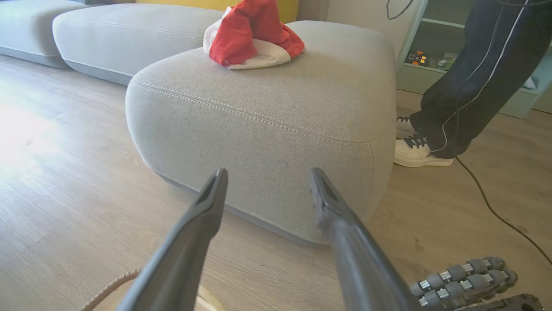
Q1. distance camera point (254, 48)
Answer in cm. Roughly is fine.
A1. Around 41 cm.

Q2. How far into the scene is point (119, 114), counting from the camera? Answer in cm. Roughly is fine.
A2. Close to 93 cm.

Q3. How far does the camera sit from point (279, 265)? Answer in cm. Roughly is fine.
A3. Estimated at 49 cm.

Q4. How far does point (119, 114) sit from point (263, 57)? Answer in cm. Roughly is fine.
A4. roughly 84 cm

